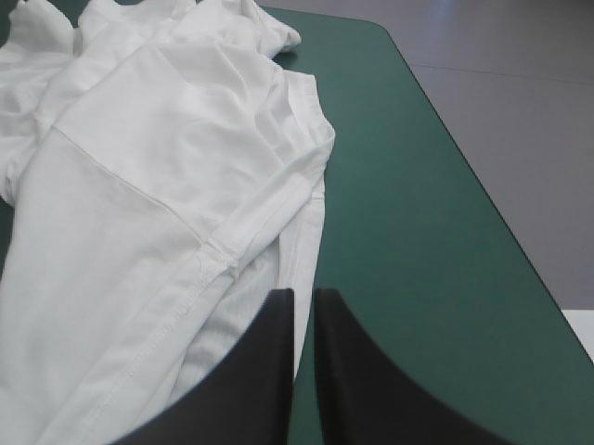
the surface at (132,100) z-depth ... 380 mm
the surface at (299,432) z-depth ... 248 mm
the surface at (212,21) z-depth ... 523 mm
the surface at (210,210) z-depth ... 327 mm
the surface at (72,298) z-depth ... 271 mm
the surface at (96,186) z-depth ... 335 mm
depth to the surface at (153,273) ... 284 mm
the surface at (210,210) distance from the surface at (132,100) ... 127 mm
